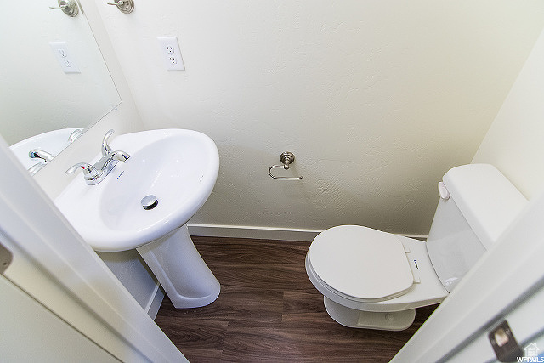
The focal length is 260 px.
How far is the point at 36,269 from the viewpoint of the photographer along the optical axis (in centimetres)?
37

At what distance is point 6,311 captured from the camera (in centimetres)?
33

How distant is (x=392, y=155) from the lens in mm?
1149

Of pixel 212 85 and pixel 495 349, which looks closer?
pixel 495 349

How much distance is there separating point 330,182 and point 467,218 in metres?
0.58

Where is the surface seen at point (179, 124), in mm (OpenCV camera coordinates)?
(-432, -267, 1208)

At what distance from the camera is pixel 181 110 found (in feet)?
3.80

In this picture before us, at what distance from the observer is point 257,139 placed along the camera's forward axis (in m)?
1.20

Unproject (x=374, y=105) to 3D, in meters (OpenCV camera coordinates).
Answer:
(0.40, -0.30, 1.02)

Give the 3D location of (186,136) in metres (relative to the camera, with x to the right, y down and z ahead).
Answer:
(-0.34, -0.18, 1.03)

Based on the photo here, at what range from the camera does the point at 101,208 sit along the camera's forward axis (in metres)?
0.79

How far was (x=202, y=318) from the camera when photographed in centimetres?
131

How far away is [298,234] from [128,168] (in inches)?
39.2

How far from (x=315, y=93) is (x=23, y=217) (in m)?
0.93

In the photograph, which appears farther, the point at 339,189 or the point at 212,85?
the point at 339,189

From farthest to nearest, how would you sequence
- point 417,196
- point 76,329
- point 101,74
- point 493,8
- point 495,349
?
point 417,196
point 101,74
point 493,8
point 76,329
point 495,349

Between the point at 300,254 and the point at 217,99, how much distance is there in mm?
996

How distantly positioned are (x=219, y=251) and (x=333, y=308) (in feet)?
2.41

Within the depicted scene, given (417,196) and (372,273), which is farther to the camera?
(417,196)

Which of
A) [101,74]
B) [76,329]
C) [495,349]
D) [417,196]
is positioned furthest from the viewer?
[417,196]

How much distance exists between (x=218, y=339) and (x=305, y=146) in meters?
1.00

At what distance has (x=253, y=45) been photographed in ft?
3.09

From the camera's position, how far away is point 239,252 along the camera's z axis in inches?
62.2
